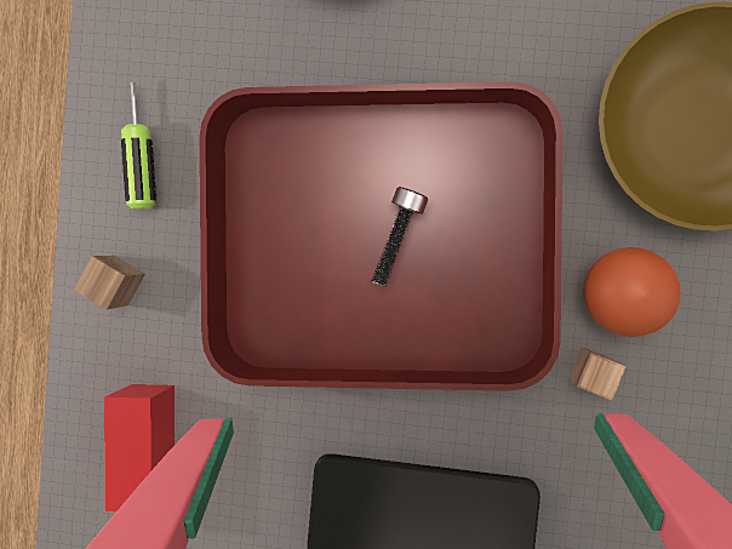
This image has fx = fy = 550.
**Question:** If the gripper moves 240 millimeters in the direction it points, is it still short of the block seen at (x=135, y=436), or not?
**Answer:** no

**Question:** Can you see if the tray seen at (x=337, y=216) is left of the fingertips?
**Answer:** yes

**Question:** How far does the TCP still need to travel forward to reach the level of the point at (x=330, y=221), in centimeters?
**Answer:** about 25.6 centimeters

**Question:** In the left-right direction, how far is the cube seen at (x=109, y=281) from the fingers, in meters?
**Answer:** 0.192 meters left

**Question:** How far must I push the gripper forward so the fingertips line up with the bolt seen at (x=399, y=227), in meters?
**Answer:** about 0.234 meters

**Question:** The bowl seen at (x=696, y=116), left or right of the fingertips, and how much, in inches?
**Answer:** 8.0 inches right

